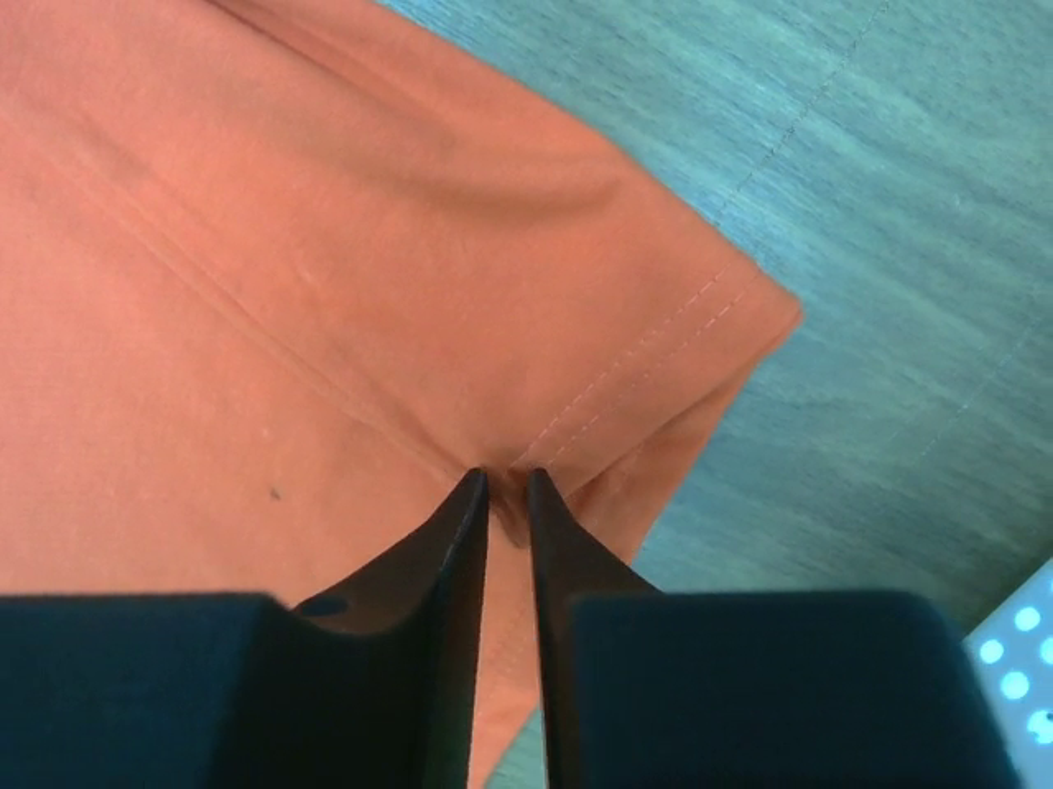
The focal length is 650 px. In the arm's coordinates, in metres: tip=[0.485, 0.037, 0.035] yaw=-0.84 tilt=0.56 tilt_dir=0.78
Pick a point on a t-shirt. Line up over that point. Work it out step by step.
T-shirt: at (298, 265)
Spot straight below the gripper: (508, 476)
Gap right in the image ~ -0.044 m
Gap up in the image ~ 0.049 m
Image right, in the arm's axes = (cos(yaw), sin(yaw)) = (cos(-0.84), sin(-0.84)) = (0.667, -0.745)
Image up, in the arm's axes = (-sin(yaw), cos(yaw)) = (0.745, 0.667)
Move = gap right * image right + gap up * image up = -0.044 * (0.667, -0.745) + 0.049 * (0.745, 0.667) = (0.007, 0.065) m
Goal = tip + move = (0.485, 0.037) + (0.007, 0.065) = (0.492, 0.102) m
Length of the move = sqrt(0.007**2 + 0.065**2) = 0.065 m
Lined up before the move (within 0.02 m)? 0.065 >= 0.02, so no
